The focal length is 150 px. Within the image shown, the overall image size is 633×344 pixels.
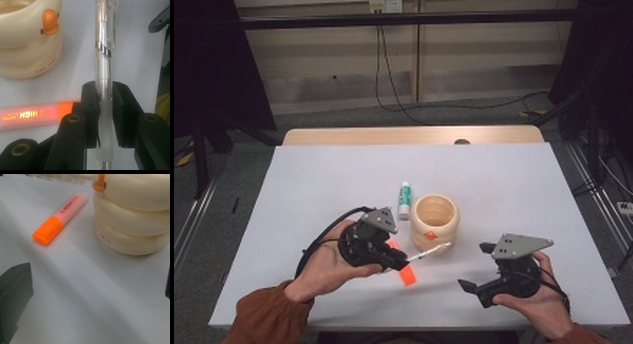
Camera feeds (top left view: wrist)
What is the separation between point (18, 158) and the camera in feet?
0.174

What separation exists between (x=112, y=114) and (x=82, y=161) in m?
0.044

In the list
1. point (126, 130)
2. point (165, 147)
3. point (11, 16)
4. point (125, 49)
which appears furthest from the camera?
point (125, 49)

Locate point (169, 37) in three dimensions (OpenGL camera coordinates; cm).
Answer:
(59.3, 33.5, -105.3)

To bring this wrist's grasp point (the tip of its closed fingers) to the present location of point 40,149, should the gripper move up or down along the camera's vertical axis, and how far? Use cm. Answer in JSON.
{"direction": "down", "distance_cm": 1.8}

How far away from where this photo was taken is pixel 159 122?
6.6 centimetres

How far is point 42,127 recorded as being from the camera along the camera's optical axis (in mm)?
183

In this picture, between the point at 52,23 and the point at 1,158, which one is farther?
the point at 52,23

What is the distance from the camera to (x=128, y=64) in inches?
9.02

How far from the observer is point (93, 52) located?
0.754 feet

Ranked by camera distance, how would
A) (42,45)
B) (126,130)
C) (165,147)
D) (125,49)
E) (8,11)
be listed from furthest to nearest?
(125,49)
(8,11)
(42,45)
(126,130)
(165,147)

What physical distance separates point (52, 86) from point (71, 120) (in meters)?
0.138

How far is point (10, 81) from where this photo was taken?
0.649 ft

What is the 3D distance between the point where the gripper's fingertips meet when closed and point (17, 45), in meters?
0.085

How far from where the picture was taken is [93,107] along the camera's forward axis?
76 mm

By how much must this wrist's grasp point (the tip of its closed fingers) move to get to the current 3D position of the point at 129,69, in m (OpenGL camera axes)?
(0.053, 0.030, -0.113)

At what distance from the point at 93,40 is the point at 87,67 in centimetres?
4.7

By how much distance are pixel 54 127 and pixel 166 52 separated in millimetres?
1045

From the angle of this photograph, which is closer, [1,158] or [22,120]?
[1,158]

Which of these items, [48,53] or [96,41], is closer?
[96,41]

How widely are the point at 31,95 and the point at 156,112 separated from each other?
0.227 meters

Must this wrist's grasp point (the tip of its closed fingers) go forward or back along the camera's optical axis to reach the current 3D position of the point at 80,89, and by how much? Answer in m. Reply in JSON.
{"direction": "forward", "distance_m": 0.093}

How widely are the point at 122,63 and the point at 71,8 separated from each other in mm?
126

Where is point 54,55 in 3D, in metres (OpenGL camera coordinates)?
(-0.037, 0.036, -0.191)

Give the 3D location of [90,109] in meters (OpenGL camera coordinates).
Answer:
(0.003, -0.012, -0.076)

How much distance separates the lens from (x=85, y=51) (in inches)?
8.99

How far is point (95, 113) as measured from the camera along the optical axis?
7.6 cm
